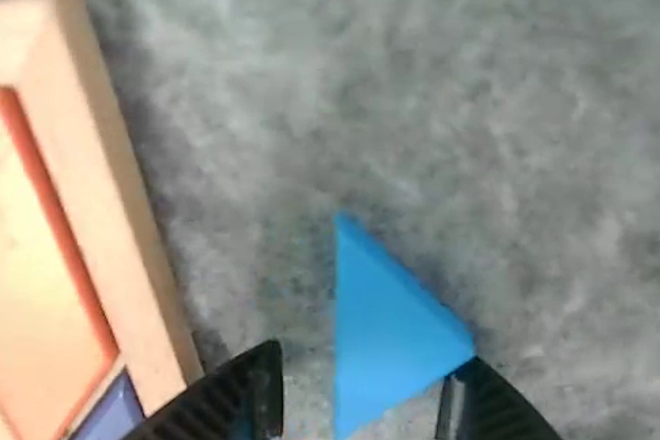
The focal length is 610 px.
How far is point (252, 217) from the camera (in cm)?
10.6
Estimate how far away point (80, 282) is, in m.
0.107
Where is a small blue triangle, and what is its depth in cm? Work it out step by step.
Location: (388, 328)
Endpoints: (335, 328), (467, 329)
Size in the image = sqrt((467 - 335)^2 + (329 - 328)^2) = 132 px
True size: about 2.4 cm
Depth = focal length * true size / size in the image = 610 * 2.4 / 132 = 11.1 cm
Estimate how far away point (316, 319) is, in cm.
11.7
